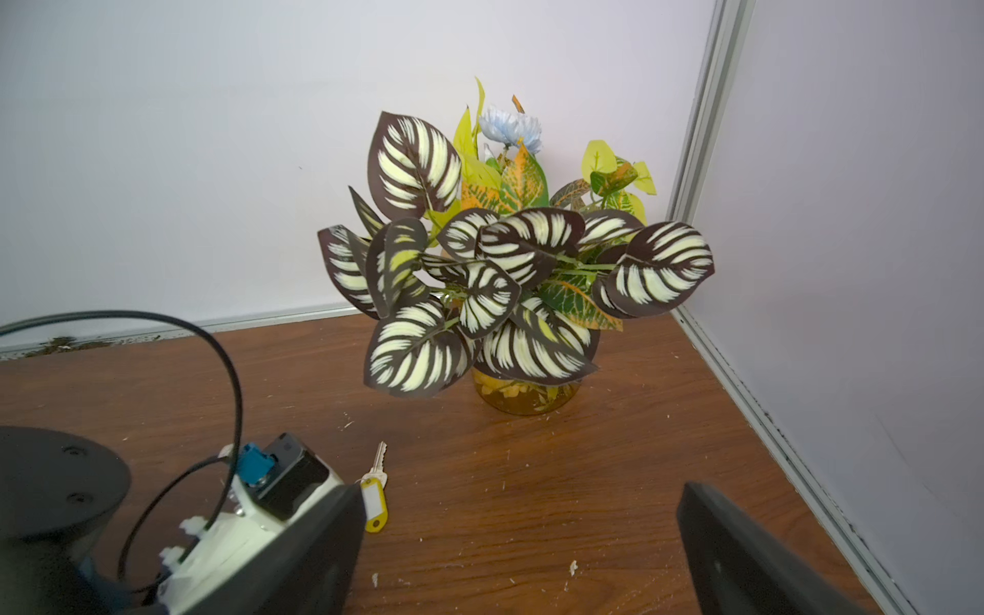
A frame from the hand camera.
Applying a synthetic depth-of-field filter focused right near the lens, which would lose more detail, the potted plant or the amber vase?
the amber vase
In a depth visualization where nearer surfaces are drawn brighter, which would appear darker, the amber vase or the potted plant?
the amber vase
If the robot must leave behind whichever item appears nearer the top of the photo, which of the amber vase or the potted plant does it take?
the amber vase
